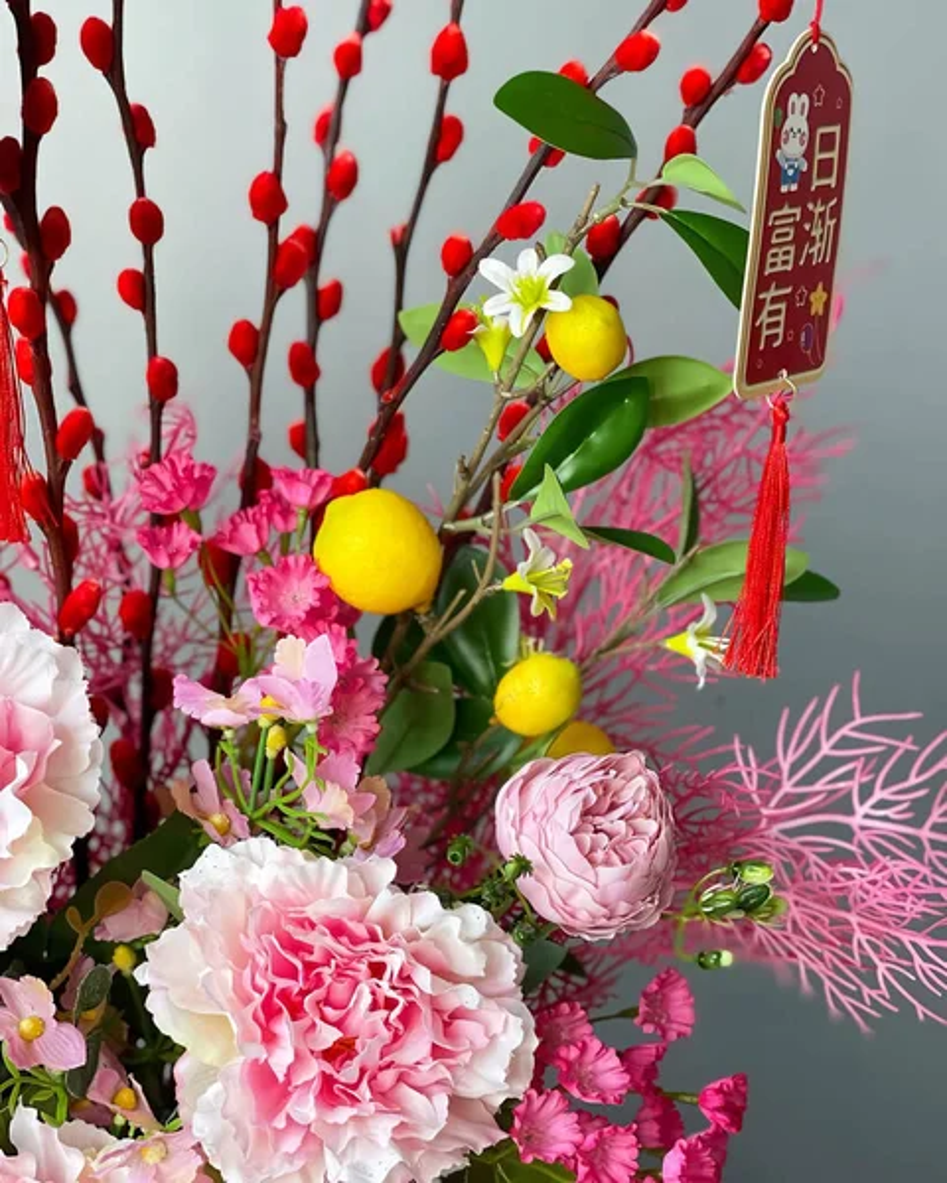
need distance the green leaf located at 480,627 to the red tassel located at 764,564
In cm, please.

Approximately 9.5 centimetres.

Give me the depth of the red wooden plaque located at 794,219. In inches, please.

Looks like 21.4 inches.

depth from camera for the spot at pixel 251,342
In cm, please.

It's 59.3 centimetres away.

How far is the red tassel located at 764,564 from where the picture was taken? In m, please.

About 0.573 metres.

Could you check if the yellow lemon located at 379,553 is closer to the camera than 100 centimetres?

yes

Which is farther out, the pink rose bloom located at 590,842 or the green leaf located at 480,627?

the green leaf

